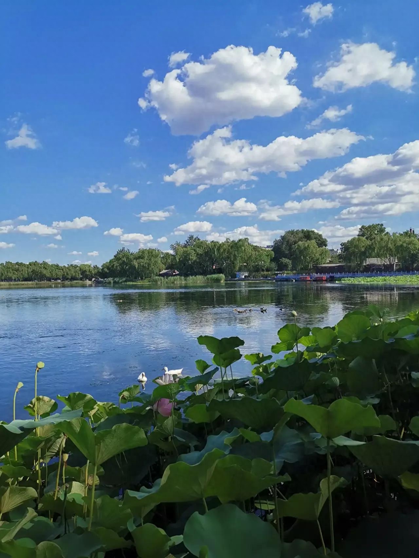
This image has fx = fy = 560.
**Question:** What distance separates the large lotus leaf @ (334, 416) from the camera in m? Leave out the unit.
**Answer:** 2.68

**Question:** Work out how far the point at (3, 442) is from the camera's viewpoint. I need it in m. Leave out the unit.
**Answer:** 2.71

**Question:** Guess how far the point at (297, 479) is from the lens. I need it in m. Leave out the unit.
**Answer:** 2.75

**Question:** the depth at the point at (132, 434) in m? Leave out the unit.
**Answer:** 2.69

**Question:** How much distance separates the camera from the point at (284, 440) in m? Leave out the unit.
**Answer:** 2.73

